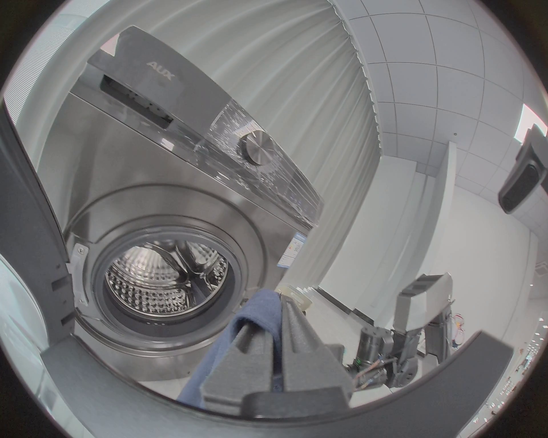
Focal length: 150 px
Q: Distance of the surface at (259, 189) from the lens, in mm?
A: 270
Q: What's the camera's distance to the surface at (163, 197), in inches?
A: 7.2
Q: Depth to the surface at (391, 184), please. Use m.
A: 2.205
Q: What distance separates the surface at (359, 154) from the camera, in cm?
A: 168.1
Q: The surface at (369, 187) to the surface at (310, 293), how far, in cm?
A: 212.2
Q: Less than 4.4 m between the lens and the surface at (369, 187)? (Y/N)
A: Y
